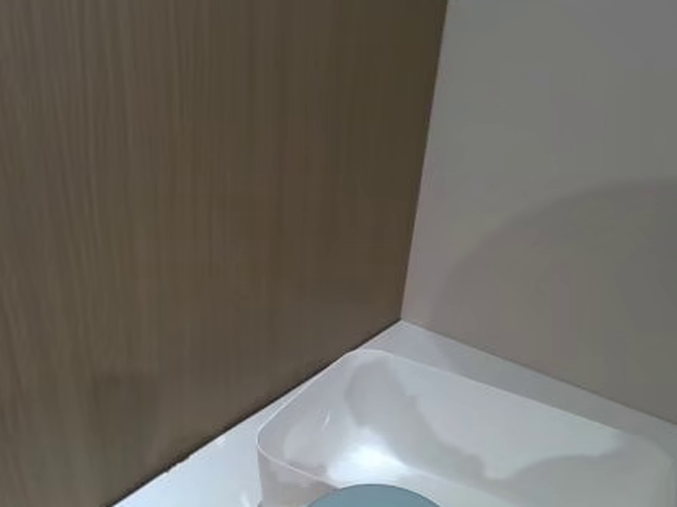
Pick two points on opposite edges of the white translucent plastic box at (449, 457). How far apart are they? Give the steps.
Physical span ~ 32.8 cm
Endpoints: (258, 436), (673, 482)
Span in pixels = sqrt((673 - 258)**2 + (482 - 436)**2) = 418 px
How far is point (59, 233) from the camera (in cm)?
44.1
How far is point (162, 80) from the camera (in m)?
0.464
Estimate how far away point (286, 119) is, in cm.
58.8
